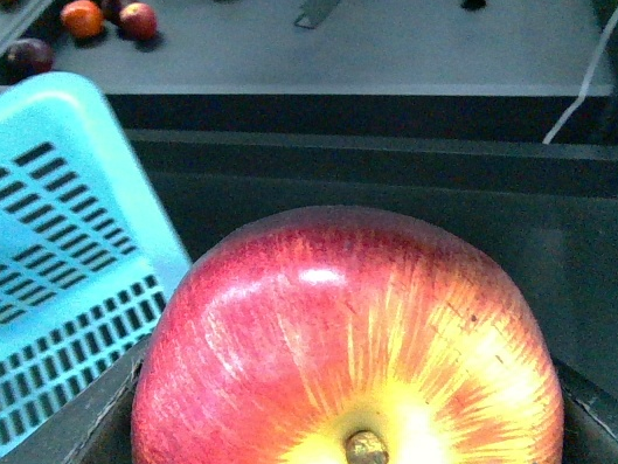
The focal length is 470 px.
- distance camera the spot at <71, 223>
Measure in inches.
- 13 inches
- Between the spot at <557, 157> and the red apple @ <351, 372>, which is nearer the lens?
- the red apple @ <351, 372>
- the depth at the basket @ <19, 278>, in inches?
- 14 inches
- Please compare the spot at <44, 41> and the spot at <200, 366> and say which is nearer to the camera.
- the spot at <200, 366>
